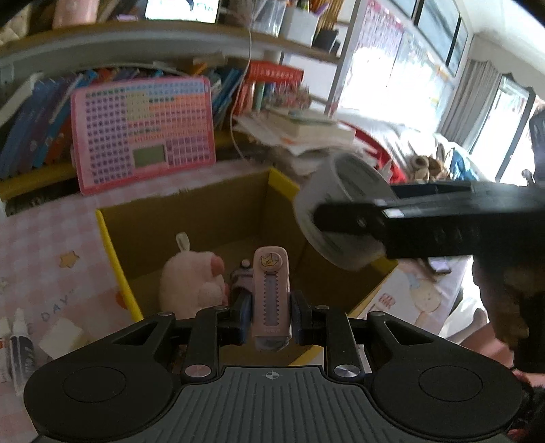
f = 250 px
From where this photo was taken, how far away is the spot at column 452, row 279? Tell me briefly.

17.6 inches, roughly.

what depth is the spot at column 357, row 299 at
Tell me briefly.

Approximately 11.5 inches.

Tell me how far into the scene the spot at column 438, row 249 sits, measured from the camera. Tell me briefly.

3.4 inches from the camera.

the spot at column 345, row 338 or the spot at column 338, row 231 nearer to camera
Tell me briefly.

It's the spot at column 345, row 338.

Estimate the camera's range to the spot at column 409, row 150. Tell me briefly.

Approximately 59.4 inches.

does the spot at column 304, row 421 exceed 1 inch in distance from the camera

yes

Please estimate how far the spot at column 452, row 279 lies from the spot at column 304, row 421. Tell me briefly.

Around 21.9 inches.

